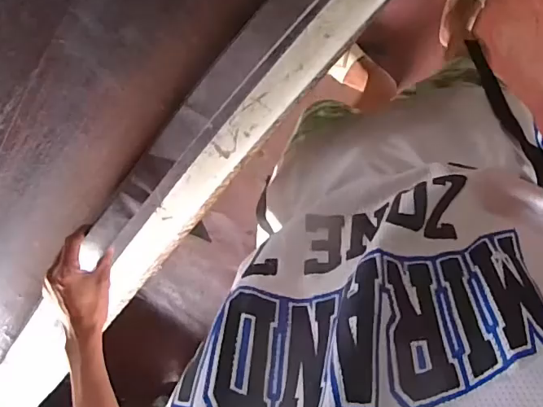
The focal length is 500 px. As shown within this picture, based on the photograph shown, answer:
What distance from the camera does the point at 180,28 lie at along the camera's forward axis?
503 mm

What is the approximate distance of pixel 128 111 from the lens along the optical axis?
1.845 feet

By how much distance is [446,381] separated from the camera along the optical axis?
247 mm

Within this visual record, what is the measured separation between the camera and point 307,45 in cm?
47.7

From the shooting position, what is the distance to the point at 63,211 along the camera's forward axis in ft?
2.106

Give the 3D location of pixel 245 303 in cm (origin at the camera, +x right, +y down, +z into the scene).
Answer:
(-1.8, 6.8, 33.6)

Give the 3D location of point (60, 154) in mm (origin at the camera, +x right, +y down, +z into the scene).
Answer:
(-273, -57, 604)

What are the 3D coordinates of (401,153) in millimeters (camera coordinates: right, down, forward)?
(118, -44, 442)

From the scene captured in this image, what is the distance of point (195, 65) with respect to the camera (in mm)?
520

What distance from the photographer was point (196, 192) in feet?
1.938

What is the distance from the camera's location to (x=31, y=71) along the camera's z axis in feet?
1.847

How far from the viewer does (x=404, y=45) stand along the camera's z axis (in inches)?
49.60
